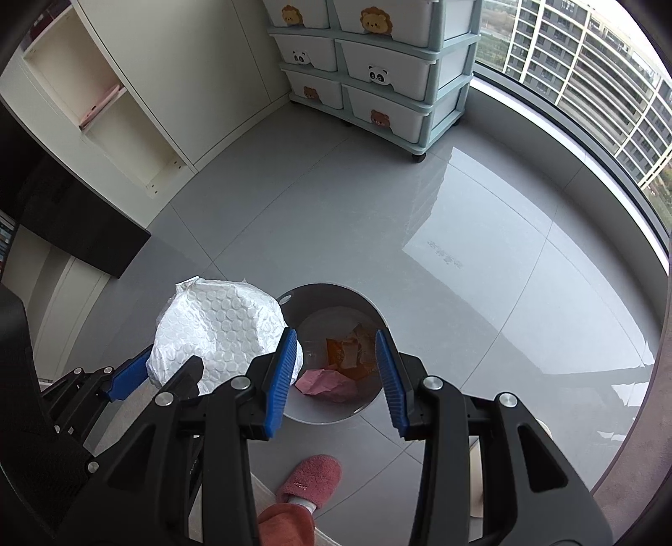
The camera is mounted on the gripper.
From this vantage point, how far off is the point at x=282, y=213?
Options: 0.791 metres | 1.367 metres | 4.085 metres | 2.363 metres
=> 0.791 metres
Pick the farther one: the point at x=408, y=377 or the point at x=376, y=279.
Options: the point at x=376, y=279 | the point at x=408, y=377
=> the point at x=376, y=279
Estimate depth: the point at x=305, y=321.
Options: 1.071 metres | 0.622 metres
=> 0.622 metres
Which is further off, the point at x=474, y=412 or the point at x=293, y=243?
Options: the point at x=293, y=243 | the point at x=474, y=412
=> the point at x=293, y=243
How far into the scene is the point at x=240, y=77, counting from the camera?
Options: 0.751 metres | 0.451 metres
=> 0.751 metres
What is the true 3D distance from the point at x=376, y=279 to the point at x=474, y=412?
Options: 0.621 metres | 0.288 metres | 0.196 metres | 0.423 metres
=> 0.621 metres
The point at x=293, y=243 from the point at x=305, y=321, distance?
Options: 0.246 metres | 0.708 metres | 1.201 metres | 0.417 metres
=> 0.246 metres
